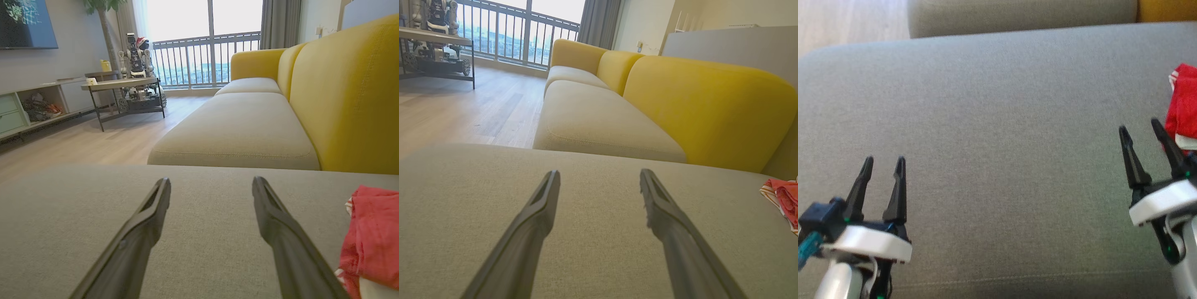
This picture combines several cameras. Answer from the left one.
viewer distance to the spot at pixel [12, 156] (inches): 71
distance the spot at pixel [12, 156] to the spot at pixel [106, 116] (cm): 126
